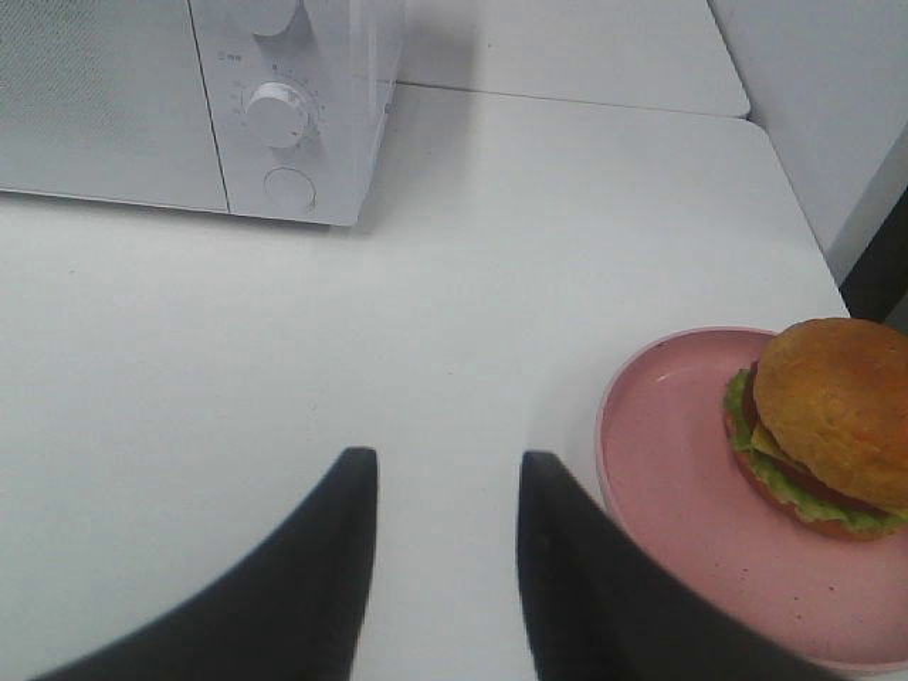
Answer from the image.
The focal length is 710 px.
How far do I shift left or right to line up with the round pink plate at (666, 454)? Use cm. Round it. Right 12 cm
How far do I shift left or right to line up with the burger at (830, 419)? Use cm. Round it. Right 16 cm
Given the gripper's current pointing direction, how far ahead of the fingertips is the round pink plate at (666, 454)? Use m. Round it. Roughly 0.22 m
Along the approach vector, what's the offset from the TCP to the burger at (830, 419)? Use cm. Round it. Roughly 16 cm
